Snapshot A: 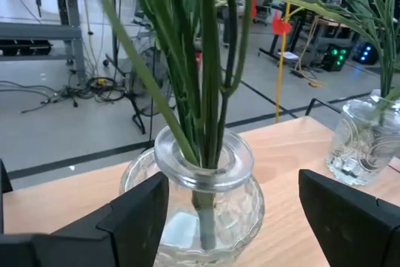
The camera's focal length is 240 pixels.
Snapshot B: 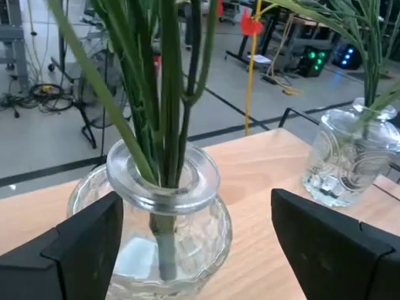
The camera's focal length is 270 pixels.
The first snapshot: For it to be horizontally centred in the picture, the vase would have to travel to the left.
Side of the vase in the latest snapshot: right.
